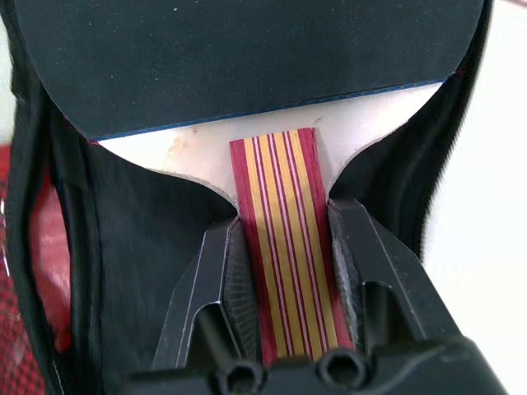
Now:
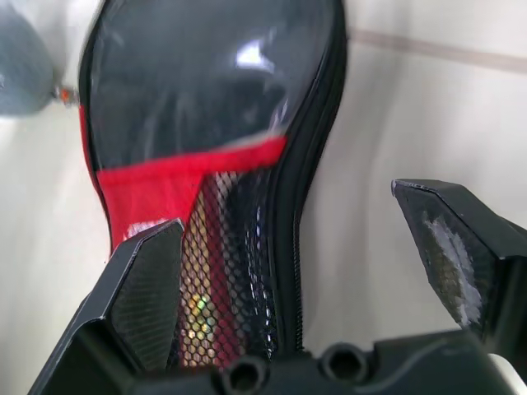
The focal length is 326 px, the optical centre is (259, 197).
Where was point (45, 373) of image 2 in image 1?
on the gripper
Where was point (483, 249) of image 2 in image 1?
on the gripper
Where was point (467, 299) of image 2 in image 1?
on the gripper
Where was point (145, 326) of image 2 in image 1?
on the gripper
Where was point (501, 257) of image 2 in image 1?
on the gripper
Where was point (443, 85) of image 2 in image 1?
out of view
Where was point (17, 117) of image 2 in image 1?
out of view
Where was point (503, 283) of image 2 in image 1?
on the gripper
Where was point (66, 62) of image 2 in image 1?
out of view
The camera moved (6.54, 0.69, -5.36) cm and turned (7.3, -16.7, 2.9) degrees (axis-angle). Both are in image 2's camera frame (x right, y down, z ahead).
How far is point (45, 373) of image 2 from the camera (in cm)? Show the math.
Same point in image 1: it moves with the camera, so can't triangulate
Estimated depth ≈ 5.4 cm
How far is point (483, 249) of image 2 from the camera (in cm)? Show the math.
Same point in image 1: it moves with the camera, so can't triangulate
Estimated depth ≈ 6.2 cm
